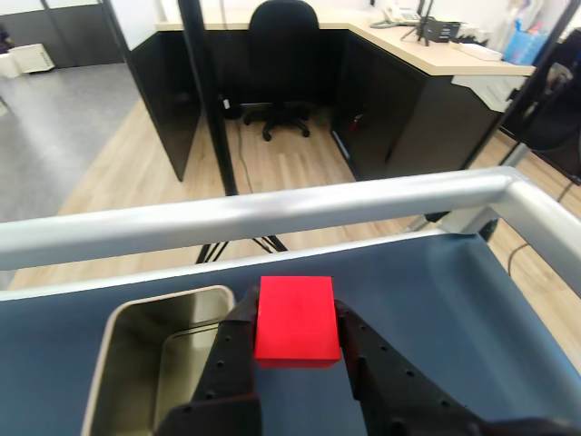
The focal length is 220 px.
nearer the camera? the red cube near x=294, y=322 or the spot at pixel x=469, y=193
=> red cube near x=294, y=322
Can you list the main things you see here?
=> Gripper, red block, metal tray, silver rail, desk, office chair, phone
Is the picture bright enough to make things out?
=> Yes, the scene is brightly lit and the main objects are easy to make out.
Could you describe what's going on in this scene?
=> A black gripper is holding a red block above a dark blue surface, with a shiny metal tray to the left. A silver rail runs along the edge of that surface. Beyond it is an office area with a wood-look floor, a desk and a black swivel chair.
